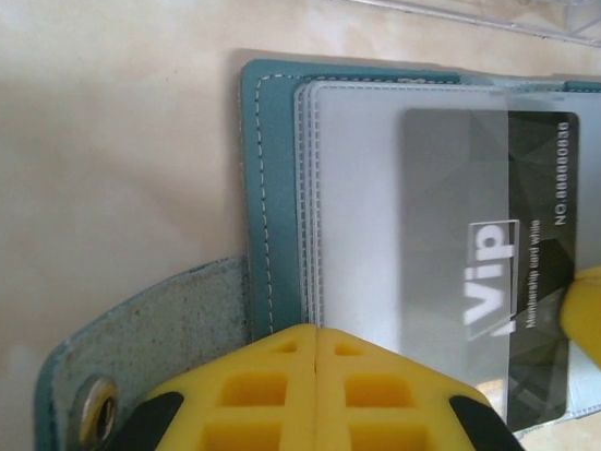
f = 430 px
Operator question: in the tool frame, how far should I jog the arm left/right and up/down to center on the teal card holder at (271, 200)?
Left 0.9 centimeters and up 3.2 centimeters.
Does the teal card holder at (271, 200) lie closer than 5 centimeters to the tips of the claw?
Yes.
